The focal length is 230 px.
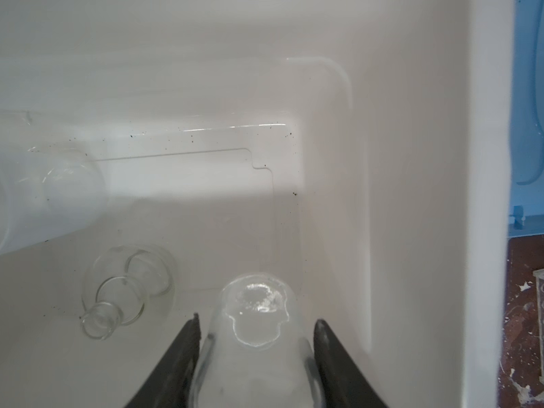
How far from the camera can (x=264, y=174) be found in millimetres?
239

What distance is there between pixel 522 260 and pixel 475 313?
0.961 feet

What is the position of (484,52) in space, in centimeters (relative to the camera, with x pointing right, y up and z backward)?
(6.3, 4.2, -7.2)

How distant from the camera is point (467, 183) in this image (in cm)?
7.7

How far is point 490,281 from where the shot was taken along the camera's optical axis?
81 mm

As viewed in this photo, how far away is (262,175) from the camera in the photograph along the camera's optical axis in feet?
0.785

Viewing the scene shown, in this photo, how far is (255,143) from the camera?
0.235 m

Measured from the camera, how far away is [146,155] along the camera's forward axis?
22.7 centimetres

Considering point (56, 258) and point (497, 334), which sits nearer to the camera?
point (497, 334)

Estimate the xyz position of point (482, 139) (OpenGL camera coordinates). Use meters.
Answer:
(0.065, 0.019, -0.075)

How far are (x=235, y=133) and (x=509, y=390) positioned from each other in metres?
0.433

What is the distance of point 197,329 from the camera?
0.280 feet

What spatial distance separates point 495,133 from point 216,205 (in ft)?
0.684

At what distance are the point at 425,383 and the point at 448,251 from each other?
0.055 m

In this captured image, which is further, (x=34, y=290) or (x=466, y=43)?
(x=34, y=290)

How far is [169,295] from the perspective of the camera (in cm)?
24.5

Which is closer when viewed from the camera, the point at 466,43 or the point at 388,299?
the point at 466,43
